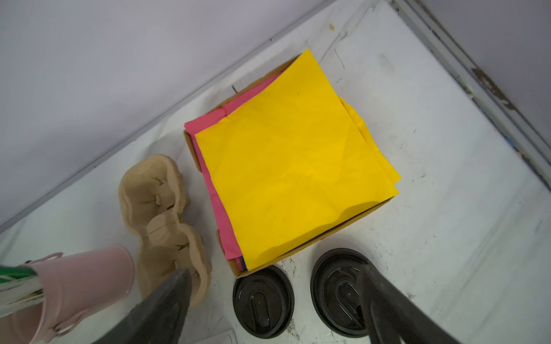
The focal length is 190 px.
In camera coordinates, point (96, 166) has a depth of 39.5 centimetres.
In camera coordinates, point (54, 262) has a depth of 25.5 centimetres.
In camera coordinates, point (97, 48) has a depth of 25.3 centimetres.
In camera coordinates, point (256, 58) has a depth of 34.5 centimetres.
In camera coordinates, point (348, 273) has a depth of 23.1 centimetres.
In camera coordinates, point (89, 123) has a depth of 33.9 centimetres.
